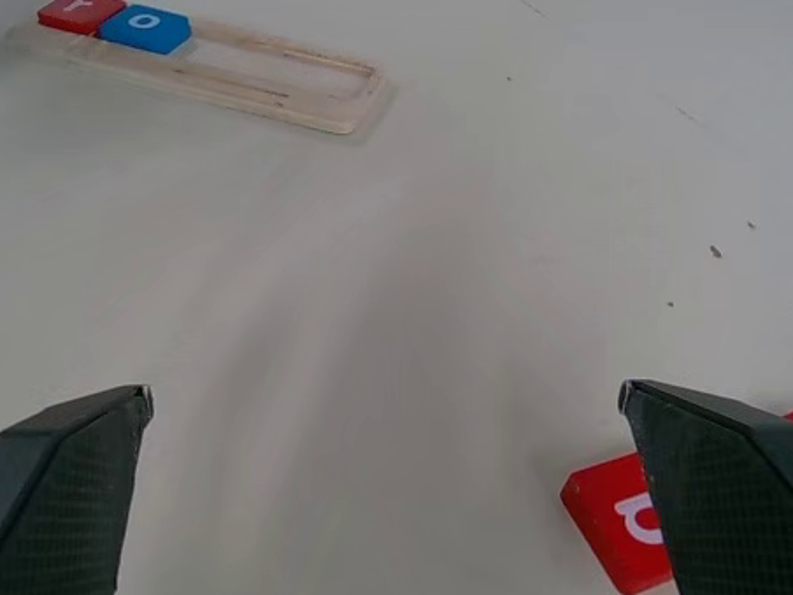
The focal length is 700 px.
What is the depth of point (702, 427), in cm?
8.2
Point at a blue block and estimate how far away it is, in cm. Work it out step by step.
Pixel: (146, 28)
Opposite edges: (110, 19), (187, 38)
Span in pixels = sqrt((187 - 110)^2 + (38 - 19)^2) = 79 px
True span ≈ 3.5 cm
Distance = focal length * true span / span in pixels = 700 * 3.5 / 79 = 31.0 cm
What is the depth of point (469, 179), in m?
0.267
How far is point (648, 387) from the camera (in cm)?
10.0
